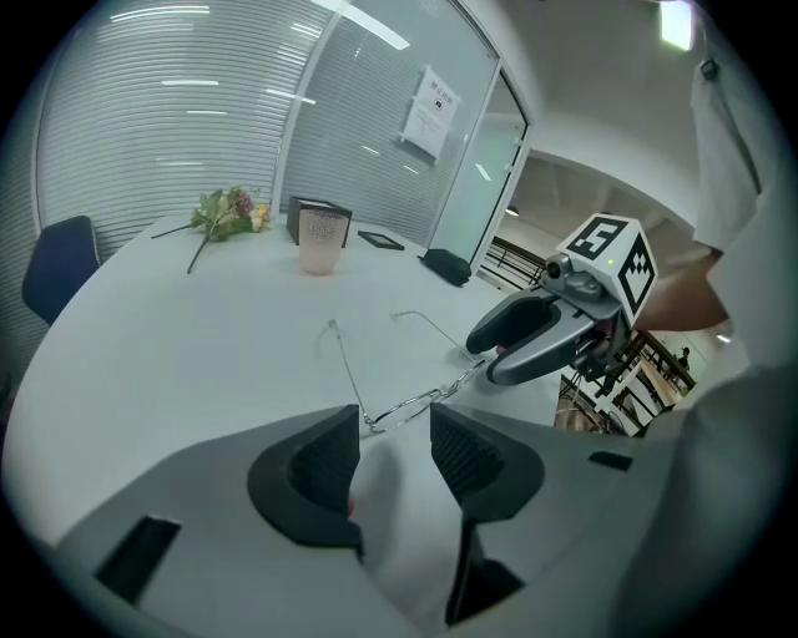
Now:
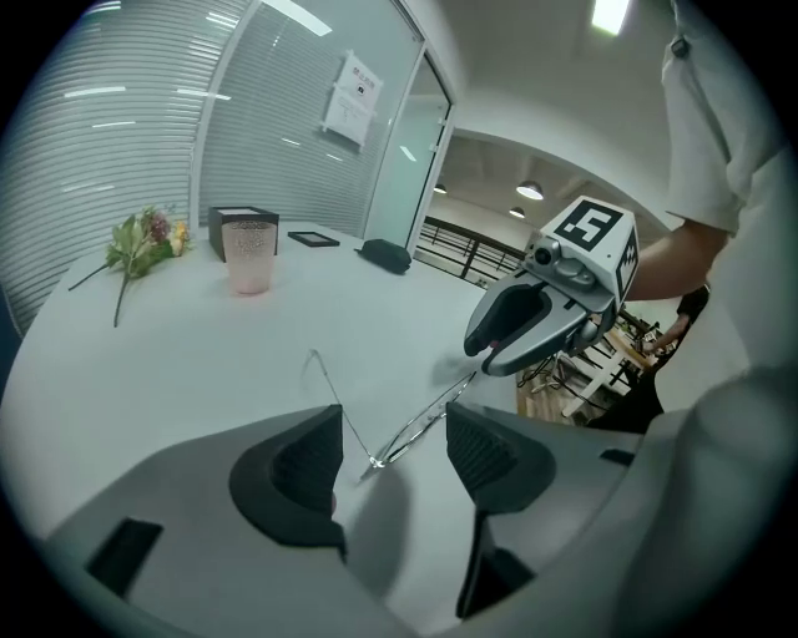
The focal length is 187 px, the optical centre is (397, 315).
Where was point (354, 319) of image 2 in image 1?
[404, 316]
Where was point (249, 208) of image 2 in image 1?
[327, 203]
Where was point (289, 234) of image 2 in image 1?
[359, 233]
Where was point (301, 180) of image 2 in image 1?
[377, 185]
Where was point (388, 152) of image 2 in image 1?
[462, 168]
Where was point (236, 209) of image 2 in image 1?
[314, 202]
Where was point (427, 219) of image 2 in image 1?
[495, 240]
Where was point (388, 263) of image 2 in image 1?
[448, 274]
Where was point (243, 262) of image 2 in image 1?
[314, 244]
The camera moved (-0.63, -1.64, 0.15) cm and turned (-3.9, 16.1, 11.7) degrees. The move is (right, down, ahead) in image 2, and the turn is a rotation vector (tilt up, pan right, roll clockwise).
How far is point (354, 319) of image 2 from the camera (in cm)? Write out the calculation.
Same point in image 1: (404, 316)
Lens distortion: small
Corrected for the turn = (404, 316) rotated by (3.9, -16.1, -11.7) degrees = (350, 307)
Disparity in y = 307 − 319 = -12 px
Pixels from centre = 307 − 315 = -8 px
Depth = (focal length × move down − pixels from centre × move ahead) / disparity = (187 × (-1.64) − (-8) × 0.15) / (-12) = (-306.68 − (-1.2)) / (-12) = -305.48 / (-12) = 25.5 cm
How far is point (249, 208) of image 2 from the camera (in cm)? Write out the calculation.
Same point in image 1: (327, 203)
Lens distortion: too large to triangulate
Depth ≈ 40.3 cm
